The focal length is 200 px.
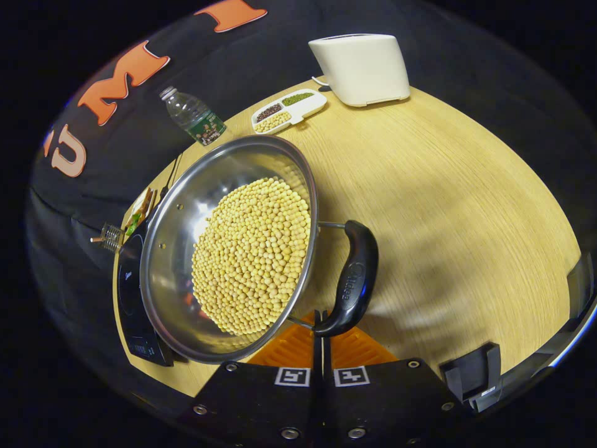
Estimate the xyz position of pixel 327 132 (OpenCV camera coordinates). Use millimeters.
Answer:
(37, -141, 244)

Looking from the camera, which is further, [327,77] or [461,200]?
[327,77]

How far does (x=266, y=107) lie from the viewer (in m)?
0.362

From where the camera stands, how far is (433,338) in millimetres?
96

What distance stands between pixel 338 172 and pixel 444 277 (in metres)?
0.154

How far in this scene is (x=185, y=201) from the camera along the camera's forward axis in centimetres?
25.1

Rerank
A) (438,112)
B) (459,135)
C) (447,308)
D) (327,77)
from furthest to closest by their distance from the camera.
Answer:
(327,77), (438,112), (459,135), (447,308)

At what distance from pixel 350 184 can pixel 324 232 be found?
0.061 m

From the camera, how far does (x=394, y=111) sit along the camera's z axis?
8.40 inches

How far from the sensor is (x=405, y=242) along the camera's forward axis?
0.462 feet

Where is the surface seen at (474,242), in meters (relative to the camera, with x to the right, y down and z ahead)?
(0.138, 0.016, 0.111)

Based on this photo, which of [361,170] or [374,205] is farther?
[361,170]

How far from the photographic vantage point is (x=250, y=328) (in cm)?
15.8

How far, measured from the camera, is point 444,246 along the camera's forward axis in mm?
123

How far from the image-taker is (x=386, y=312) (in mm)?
124

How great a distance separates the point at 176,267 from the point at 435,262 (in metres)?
0.298

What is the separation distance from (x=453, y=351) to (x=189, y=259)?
1.020 feet
